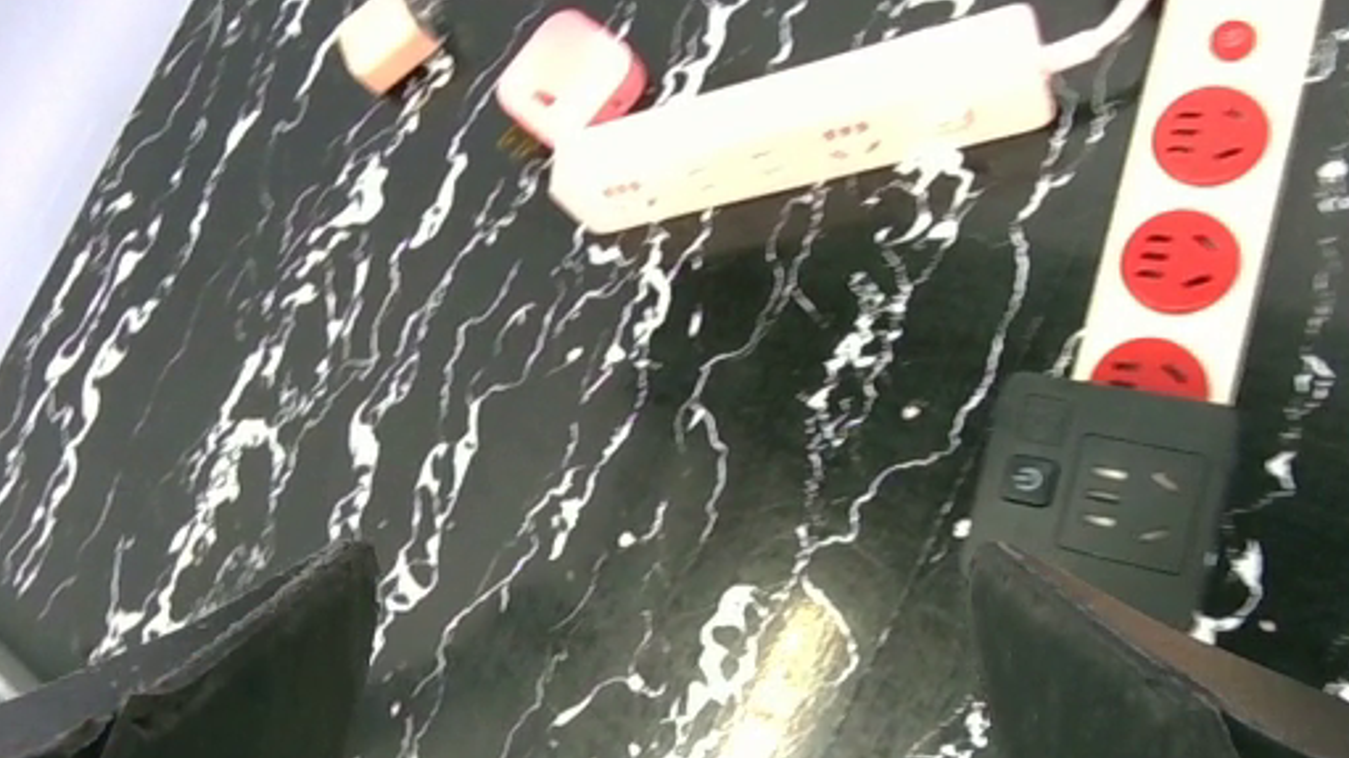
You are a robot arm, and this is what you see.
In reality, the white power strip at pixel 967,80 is 1.9 inches wide.
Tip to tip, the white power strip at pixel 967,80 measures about 7.9 inches.
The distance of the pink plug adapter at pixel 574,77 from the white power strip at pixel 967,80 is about 7.7 inches.
